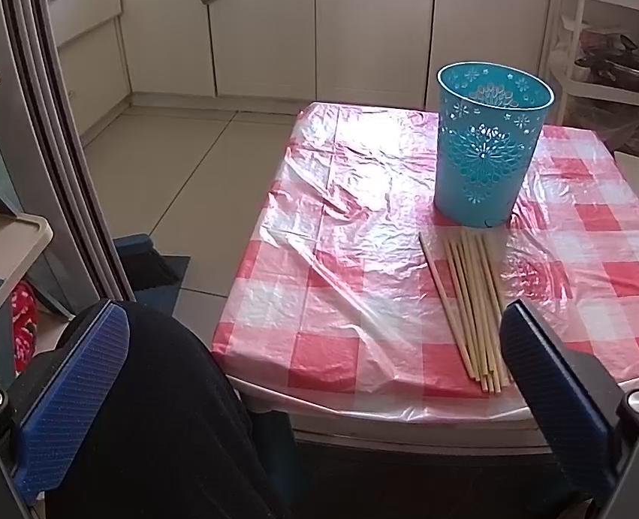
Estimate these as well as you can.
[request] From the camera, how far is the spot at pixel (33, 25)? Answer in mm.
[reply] 359 mm.
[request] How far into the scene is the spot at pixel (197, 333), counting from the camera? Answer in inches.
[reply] 37 in from the camera.
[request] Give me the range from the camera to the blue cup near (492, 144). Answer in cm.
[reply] Close to 43 cm.
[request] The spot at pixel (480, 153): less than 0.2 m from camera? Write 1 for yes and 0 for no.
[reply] 0
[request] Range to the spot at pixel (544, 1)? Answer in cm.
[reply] 112 cm or so.
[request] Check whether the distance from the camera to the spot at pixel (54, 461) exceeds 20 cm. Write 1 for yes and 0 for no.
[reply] 0
